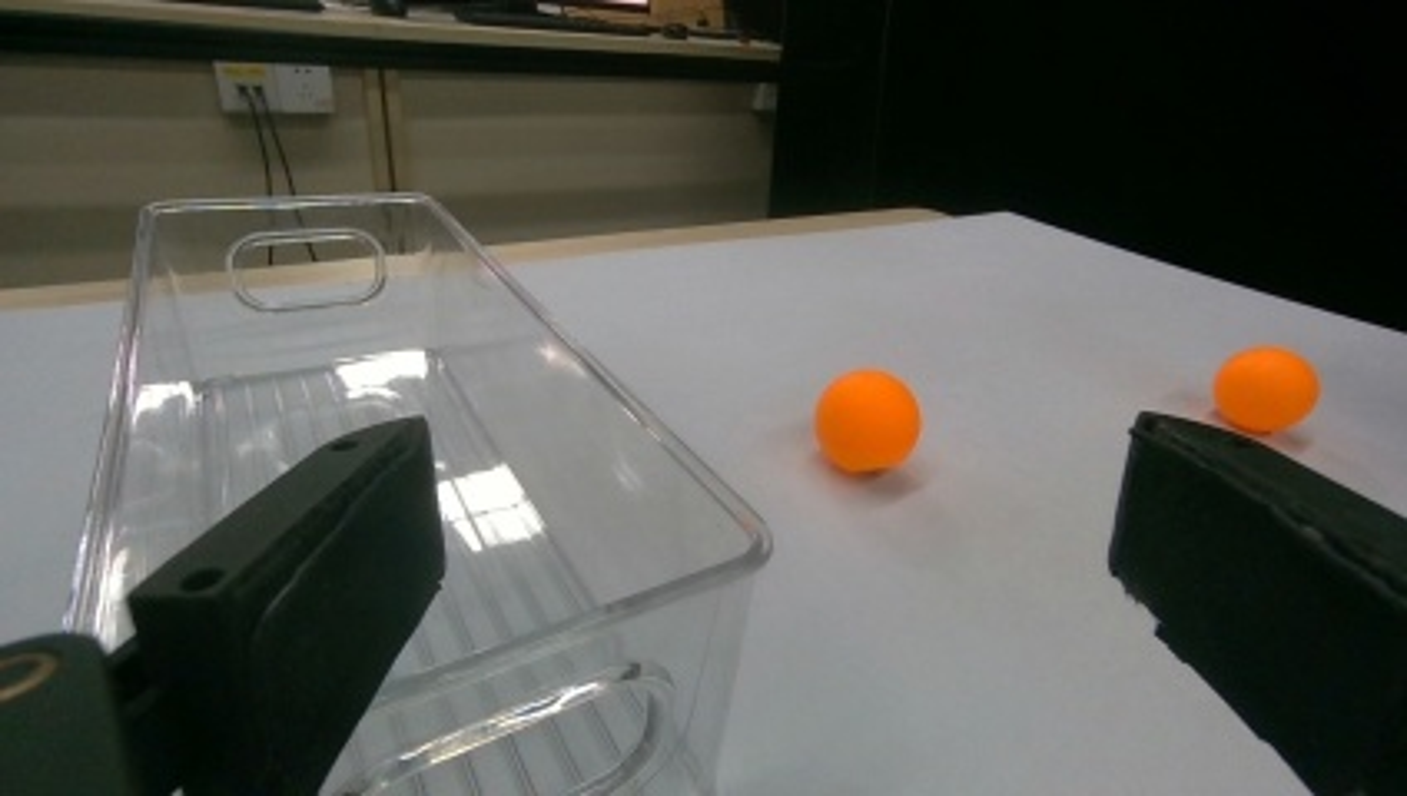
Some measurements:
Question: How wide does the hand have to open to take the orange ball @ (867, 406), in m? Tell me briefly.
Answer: A gripper closing on the orange ball @ (867, 406) needs an opening of about 0.039 m.

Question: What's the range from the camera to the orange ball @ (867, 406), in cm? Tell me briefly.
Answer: The distance between the lens and the orange ball @ (867, 406) is 26.3 cm.

